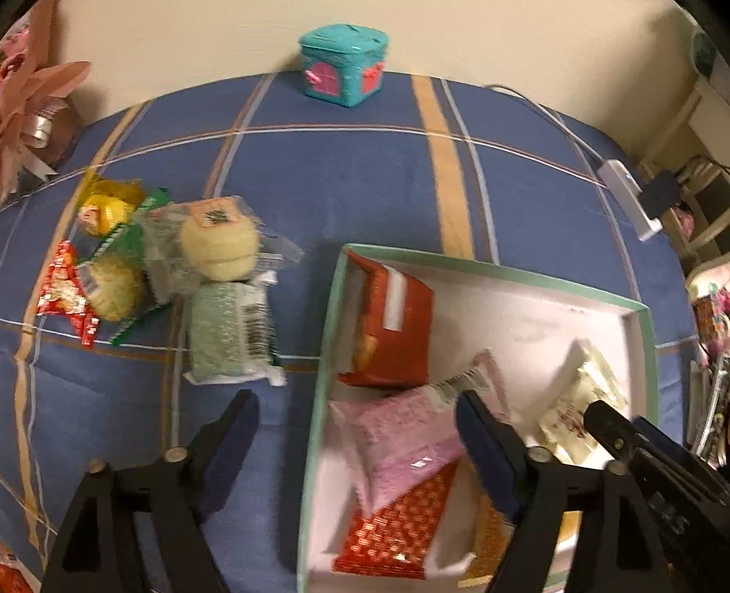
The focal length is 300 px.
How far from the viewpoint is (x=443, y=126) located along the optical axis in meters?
0.284

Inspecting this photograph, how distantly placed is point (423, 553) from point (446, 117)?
0.401 metres

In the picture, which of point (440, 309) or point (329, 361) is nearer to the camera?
point (329, 361)

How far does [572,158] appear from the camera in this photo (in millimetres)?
302

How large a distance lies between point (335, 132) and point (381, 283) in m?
0.189

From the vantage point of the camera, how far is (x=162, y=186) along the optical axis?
232 mm

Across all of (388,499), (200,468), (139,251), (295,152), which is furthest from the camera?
(295,152)

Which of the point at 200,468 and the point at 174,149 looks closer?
the point at 200,468

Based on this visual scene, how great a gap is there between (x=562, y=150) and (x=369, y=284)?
354 millimetres

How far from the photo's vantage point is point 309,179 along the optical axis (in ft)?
0.785

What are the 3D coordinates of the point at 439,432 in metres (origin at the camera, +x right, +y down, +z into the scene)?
(0.037, 0.065, 0.132)

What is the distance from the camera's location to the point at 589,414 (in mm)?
128

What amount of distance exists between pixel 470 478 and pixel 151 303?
0.257 metres

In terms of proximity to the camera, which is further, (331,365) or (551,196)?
(551,196)

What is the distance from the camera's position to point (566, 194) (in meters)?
0.269

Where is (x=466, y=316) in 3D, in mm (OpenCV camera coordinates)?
(72, 13, 203)

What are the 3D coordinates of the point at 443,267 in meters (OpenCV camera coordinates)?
(0.052, -0.020, 0.196)

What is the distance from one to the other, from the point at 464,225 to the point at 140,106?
495 mm

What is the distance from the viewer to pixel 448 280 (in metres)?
0.207

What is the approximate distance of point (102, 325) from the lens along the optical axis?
179mm

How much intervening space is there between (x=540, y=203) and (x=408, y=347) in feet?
0.711

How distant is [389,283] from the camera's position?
16.7 centimetres

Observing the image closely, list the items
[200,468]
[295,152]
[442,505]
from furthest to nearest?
1. [295,152]
2. [442,505]
3. [200,468]
